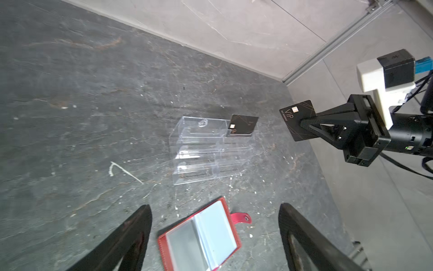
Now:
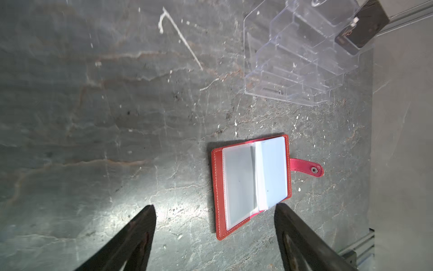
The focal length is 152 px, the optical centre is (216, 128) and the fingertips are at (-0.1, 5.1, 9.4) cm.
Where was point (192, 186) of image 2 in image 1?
out of view
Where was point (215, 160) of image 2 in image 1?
[161, 245]
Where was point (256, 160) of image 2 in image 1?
[198, 229]
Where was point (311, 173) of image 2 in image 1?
[246, 221]
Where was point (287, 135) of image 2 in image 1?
[224, 196]
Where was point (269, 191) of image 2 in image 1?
[215, 250]
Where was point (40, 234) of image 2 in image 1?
out of view
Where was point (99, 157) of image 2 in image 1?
out of view
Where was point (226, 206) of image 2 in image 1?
out of view
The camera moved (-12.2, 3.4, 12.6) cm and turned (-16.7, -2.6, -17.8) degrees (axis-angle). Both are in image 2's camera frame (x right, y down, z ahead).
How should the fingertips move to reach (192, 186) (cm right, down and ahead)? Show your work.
Same point in image 1: out of view, so can't triangulate
Estimated depth: about 17.5 cm
Right of the camera: about -2.8 cm
Down from the camera: about 6.2 cm
Offset = (right, down, depth) - fingertips = (-2.8, 6.2, 17.5) - (-0.1, 5.1, 9.4) = (-2.7, 1.1, 8.1) cm
Between the fingers? no
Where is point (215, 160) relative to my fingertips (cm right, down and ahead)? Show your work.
Same point in image 1: (161, 245)
Lens distortion: small
Corrected for the turn = (161, 245) rotated by (16.7, 2.6, 17.8) degrees = (154, 168)
Disparity in x = 154 - 215 = -61 px
Pixels from centre = 154 - 216 = -62 px
Depth = (focal length * move right - pixels from centre * move ahead) / disparity = (152 * (-12.2) - (-62) * 12.6) / (-61) = (-1854.4 - (-781.2)) / (-61) = -1073.2 / (-61) = 17.6 cm
Right of the camera: about -0.1 cm
Down from the camera: about 3.5 cm
Offset = (right, down, depth) - fingertips = (-0.1, 3.5, 17.6) - (-0.1, 5.1, 9.4) = (0.0, -1.6, 8.2) cm
Between the fingers? no
